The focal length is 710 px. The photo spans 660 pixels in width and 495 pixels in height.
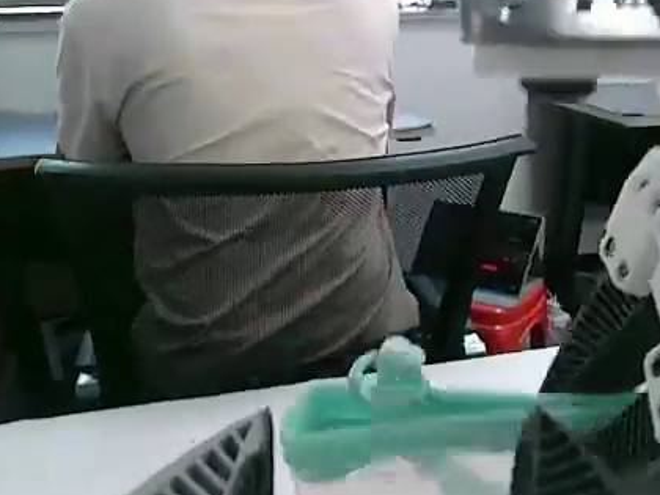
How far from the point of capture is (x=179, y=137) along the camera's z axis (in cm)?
68.2

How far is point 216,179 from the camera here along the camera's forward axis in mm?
632

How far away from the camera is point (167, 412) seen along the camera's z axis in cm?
48.6

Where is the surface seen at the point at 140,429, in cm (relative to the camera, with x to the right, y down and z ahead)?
(-12.6, 12.2, 47.1)

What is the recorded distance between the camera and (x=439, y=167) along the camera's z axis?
2.279 feet

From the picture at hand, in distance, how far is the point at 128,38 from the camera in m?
0.66

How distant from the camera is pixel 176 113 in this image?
26.53 inches

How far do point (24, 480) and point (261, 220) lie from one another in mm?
334

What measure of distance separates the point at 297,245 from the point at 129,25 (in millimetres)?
256

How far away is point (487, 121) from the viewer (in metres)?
2.41

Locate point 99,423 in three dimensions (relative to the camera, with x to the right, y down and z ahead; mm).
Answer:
(-155, 118, 473)

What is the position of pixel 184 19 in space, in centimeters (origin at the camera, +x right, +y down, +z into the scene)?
(-13.4, -20.9, 66.2)

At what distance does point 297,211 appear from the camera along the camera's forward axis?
0.69m

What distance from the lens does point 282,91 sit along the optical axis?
0.69m
